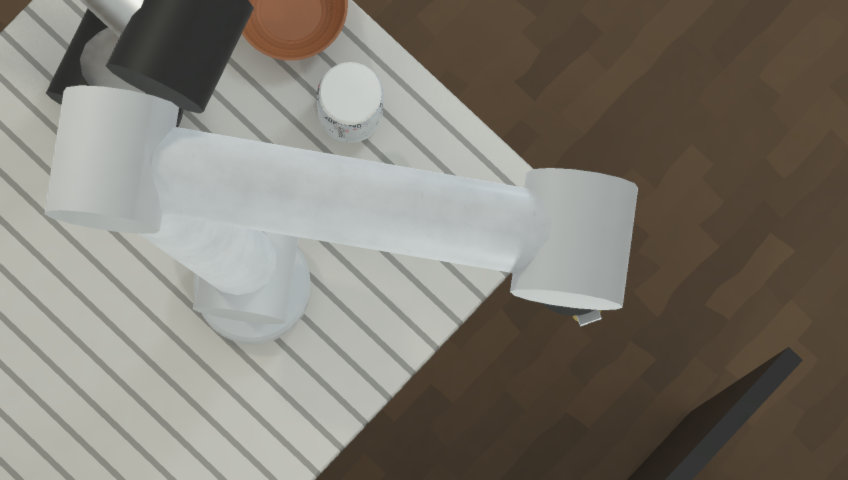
The distance between the lens and the surface at x=90, y=135 is 2.28 m.
Relative to the camera, the surface at x=479, y=167 sits at a depth of 3.09 m.
Comparing the surface at x=239, y=247 and the surface at x=393, y=27, the more distant object is the surface at x=393, y=27.
The distance separating the surface at x=239, y=247 and the jar at x=350, y=102 is roughly 0.35 m.
The range from the camera to the jar at x=350, y=102 is 2.98 m.
